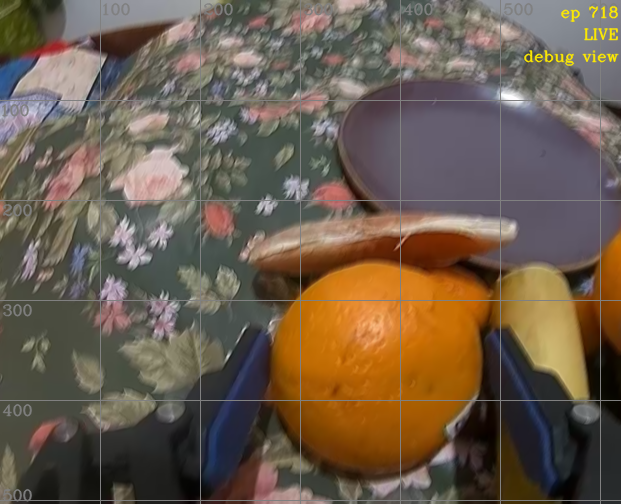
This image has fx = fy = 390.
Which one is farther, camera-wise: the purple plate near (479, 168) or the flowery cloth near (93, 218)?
the purple plate
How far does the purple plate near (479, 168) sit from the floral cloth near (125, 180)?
~215 millimeters
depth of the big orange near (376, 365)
Around 93 millimeters.
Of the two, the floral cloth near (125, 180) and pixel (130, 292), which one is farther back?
That's the floral cloth near (125, 180).
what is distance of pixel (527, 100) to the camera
The depth is 263 millimeters.
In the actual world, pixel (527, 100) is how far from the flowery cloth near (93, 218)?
~316 millimeters
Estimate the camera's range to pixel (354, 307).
Looks like 100 millimeters.
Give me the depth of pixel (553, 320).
Looks like 115 millimeters.
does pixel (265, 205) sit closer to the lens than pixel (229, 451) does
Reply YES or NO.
NO
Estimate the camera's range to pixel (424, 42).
Roughly 443 millimeters from the viewpoint.
